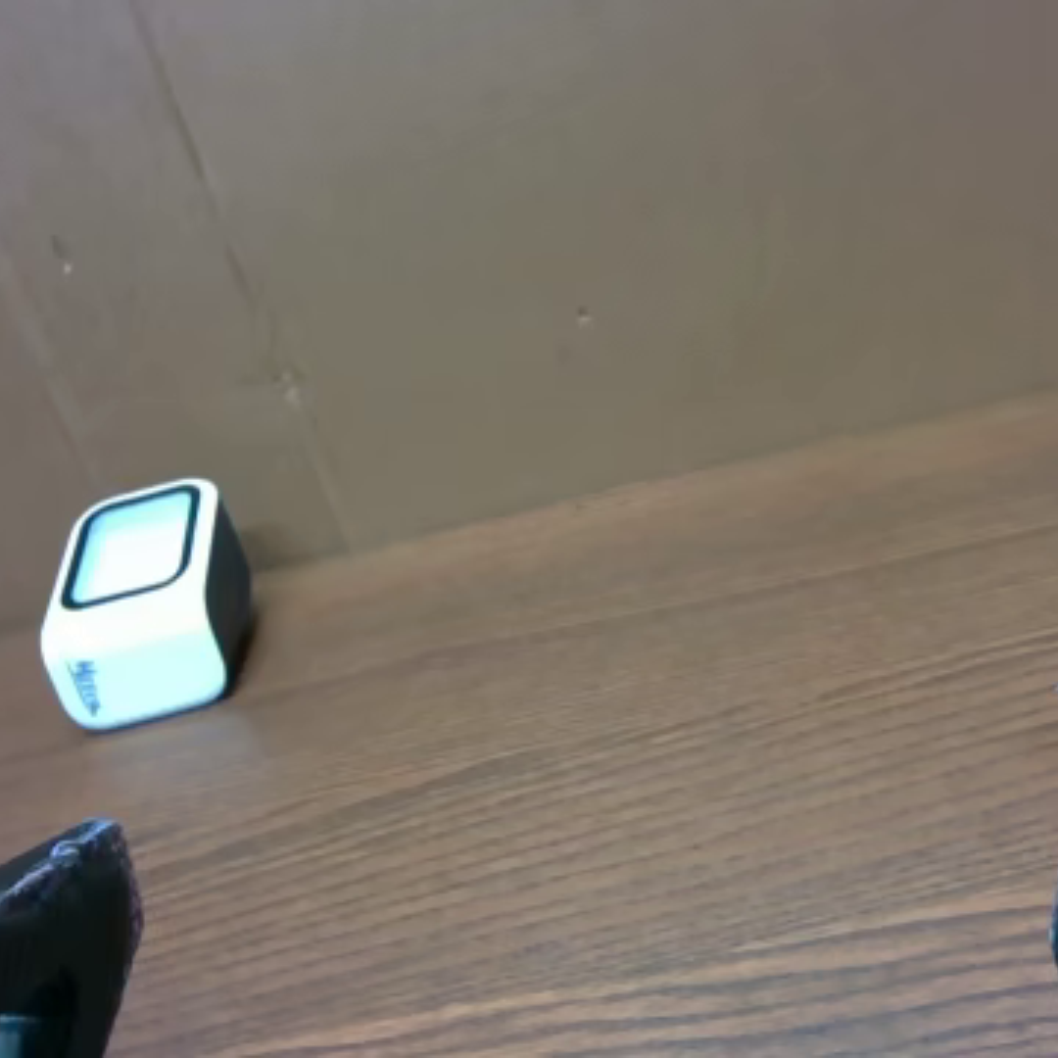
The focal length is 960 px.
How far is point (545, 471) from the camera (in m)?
0.63
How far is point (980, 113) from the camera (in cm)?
54.4
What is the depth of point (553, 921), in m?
0.33
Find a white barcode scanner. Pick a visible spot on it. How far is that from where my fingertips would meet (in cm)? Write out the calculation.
Where the fingertips would meet: at (588, 875), depth ≈ 9.5 cm
White barcode scanner: at (151, 598), depth ≈ 49.6 cm
Ahead = object depth - fingertip depth = 49.6 - 9.5 = 40.1 cm
Right of the fingertips ≈ -22.9 cm
Down from the fingertips ≈ 0.3 cm
Straight-line distance = √(ahead² + right² + down²) = √(40.1² + (-22.9)² + 0.3²) = 46.2 cm
